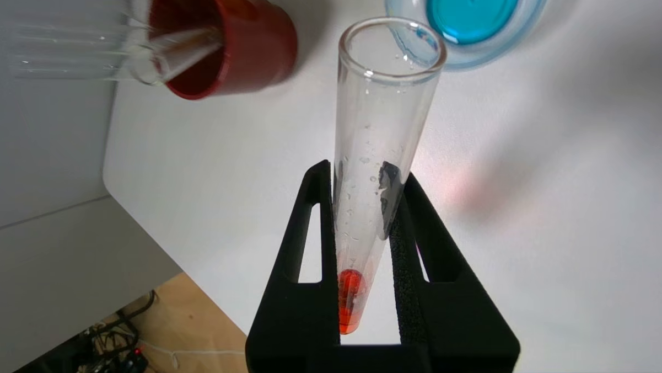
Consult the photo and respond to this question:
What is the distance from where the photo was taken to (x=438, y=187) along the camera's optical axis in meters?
0.278

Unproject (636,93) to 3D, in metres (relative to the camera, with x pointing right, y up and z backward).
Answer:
(0.178, 0.054, -0.205)

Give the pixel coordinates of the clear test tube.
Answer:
(365,211)

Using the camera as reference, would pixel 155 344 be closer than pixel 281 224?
No

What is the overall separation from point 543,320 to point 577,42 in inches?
7.62

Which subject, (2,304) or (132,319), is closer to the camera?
(2,304)

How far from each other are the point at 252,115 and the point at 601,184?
0.286 m

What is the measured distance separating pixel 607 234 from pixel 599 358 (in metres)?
0.094

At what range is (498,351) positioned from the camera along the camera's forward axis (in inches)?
2.58

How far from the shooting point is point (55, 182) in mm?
459

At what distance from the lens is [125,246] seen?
677 mm

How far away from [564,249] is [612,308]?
0.049 metres

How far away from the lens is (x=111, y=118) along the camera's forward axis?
466 mm

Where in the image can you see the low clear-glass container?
[414,42]

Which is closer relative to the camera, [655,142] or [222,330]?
[655,142]

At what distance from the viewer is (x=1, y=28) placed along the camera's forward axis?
1.040 ft

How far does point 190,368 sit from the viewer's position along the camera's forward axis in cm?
216.7

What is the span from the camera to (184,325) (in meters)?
2.083

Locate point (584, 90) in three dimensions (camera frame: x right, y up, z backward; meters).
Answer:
(0.156, 0.059, -0.217)
